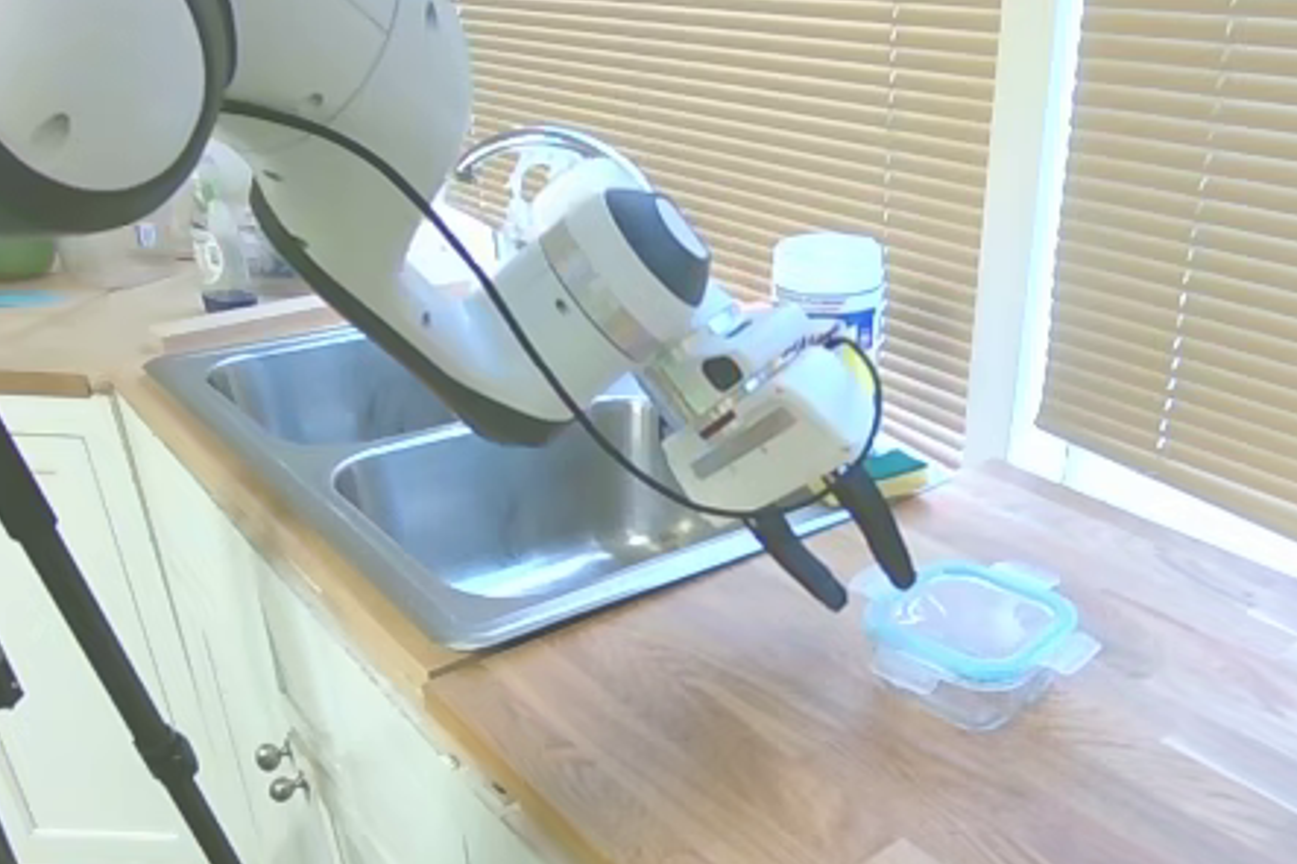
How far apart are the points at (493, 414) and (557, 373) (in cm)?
4.6
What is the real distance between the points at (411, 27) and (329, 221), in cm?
9.8
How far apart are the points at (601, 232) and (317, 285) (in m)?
0.164
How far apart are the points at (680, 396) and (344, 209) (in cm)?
29.0
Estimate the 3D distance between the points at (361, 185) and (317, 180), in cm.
1.8
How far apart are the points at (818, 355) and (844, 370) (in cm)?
1.9
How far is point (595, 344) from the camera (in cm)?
67.4
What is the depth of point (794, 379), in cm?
72.0
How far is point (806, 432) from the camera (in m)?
0.743
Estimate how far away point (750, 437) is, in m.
0.791
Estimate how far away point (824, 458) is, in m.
0.748
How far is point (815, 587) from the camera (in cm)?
86.2
